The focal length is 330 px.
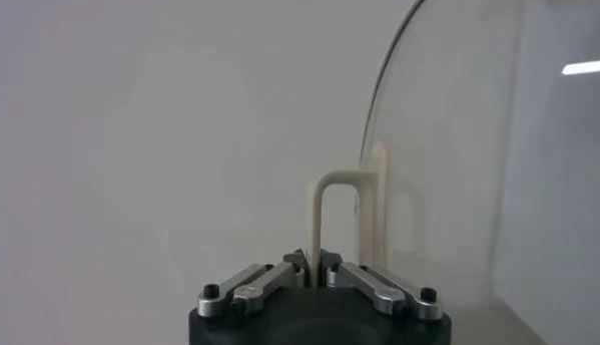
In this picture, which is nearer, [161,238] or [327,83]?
[327,83]

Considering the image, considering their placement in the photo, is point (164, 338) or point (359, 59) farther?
point (164, 338)

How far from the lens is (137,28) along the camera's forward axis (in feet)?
2.003

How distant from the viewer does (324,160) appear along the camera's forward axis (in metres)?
0.596

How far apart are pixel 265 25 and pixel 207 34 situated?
0.108 meters

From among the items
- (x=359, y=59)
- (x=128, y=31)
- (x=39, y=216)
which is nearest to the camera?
(x=359, y=59)

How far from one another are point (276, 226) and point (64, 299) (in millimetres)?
490

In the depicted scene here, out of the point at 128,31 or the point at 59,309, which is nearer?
the point at 128,31

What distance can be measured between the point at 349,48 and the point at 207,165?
1.081 feet

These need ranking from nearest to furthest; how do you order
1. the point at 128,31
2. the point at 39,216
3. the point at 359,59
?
1. the point at 359,59
2. the point at 128,31
3. the point at 39,216

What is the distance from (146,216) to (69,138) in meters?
0.214

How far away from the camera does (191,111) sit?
0.609 m

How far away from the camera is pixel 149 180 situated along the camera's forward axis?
63.3 cm

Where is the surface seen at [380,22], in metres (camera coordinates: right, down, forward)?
(0.135, -0.253, 0.557)

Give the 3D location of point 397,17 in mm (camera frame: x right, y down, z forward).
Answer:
(163, -260, 554)

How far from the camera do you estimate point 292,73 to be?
58.2 centimetres

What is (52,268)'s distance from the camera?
68.0 cm

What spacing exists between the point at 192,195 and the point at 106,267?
247 millimetres

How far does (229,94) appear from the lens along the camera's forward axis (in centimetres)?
59.7

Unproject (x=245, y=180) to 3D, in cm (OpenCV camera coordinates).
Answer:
(-10.1, 1.4, 61.3)

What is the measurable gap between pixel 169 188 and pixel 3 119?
0.364 metres

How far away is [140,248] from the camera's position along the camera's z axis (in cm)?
65.2

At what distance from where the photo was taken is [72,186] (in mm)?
652
